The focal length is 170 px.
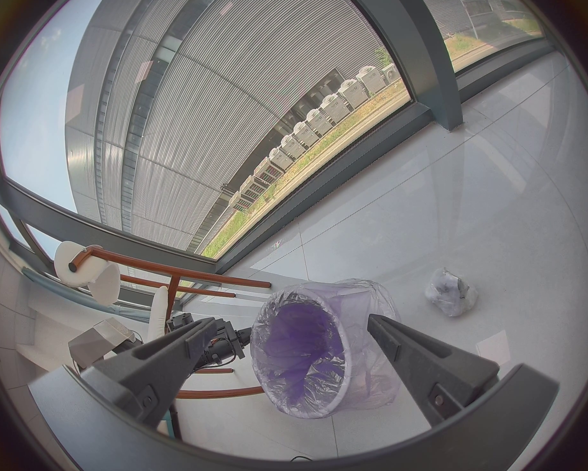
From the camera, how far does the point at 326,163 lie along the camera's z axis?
1.844 feet

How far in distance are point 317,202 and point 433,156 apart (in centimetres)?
41.1

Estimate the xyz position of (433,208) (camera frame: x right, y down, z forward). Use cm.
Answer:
(33.4, -6.7, 32.0)

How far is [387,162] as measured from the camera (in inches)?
17.44

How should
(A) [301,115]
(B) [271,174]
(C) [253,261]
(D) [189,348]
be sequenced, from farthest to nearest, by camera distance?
(C) [253,261] > (B) [271,174] > (A) [301,115] > (D) [189,348]

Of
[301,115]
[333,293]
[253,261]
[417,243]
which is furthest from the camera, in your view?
[253,261]

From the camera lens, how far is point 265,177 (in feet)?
1.971

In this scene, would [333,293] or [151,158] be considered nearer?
[333,293]

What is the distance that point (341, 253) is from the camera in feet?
1.584

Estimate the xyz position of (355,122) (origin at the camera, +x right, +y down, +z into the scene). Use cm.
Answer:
(19.4, -35.5, 44.1)

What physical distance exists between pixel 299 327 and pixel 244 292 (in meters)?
0.579

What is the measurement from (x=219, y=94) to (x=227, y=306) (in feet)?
3.298

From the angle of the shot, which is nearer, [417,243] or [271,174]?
[417,243]

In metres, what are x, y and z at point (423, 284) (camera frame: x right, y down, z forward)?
(0.289, 0.109, 0.300)

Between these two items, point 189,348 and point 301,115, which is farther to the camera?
point 301,115

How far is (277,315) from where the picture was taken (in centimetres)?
29.8

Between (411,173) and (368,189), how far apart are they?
134 millimetres

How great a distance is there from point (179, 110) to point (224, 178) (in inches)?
11.26

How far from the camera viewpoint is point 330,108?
407 millimetres

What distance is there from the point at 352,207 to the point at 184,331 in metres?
0.511

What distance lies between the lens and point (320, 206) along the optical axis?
60.2 centimetres

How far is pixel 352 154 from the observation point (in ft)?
1.622

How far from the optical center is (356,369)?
0.160m
